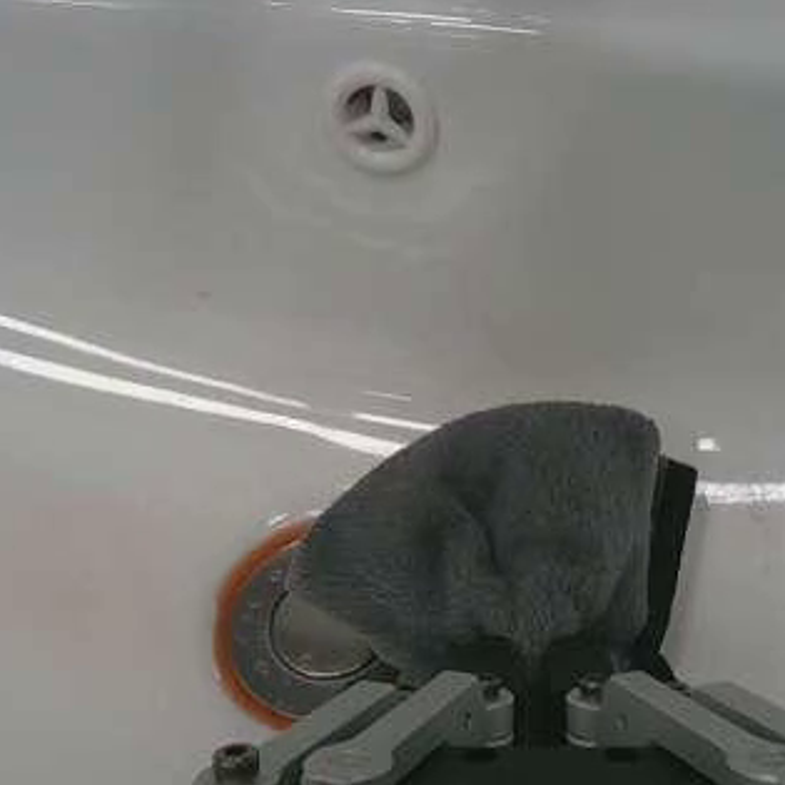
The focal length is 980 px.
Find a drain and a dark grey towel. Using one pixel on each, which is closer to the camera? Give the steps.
Drain: at (382, 118), depth ≈ 24.4 cm
Dark grey towel: at (504, 529), depth ≈ 20.6 cm
Comparison: 20.6 < 24.4
Answer: dark grey towel
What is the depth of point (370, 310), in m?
0.278
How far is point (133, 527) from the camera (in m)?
0.289
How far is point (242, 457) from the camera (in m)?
0.295
